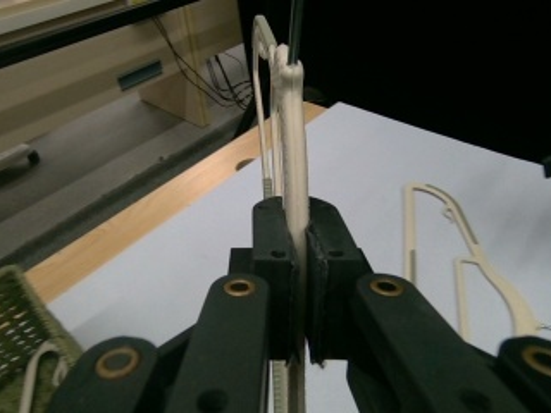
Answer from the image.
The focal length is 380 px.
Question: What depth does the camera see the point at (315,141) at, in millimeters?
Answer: 661 millimeters

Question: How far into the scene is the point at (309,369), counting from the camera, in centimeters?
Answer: 36.8 centimeters

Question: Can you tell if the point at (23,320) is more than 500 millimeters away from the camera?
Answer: no

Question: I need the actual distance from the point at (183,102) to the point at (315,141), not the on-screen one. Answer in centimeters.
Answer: 138.8 centimeters

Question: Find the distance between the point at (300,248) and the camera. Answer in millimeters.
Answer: 94 millimeters

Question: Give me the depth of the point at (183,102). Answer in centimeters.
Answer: 187.1 centimeters

